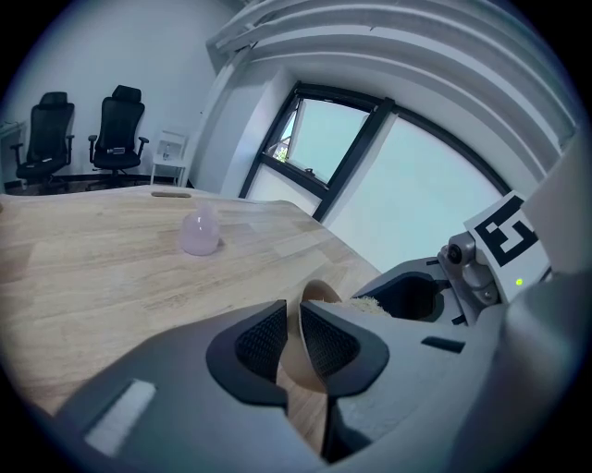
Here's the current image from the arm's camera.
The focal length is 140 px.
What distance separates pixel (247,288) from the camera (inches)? It's about 9.0 inches away.
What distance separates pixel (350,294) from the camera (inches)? It's about 14.5 inches away.
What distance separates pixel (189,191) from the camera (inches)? It's about 15.1 inches away.
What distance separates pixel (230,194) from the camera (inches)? It's about 57.1 inches away.
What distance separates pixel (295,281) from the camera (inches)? It's about 12.1 inches away.
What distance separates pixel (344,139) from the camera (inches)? It's about 41.3 inches away.
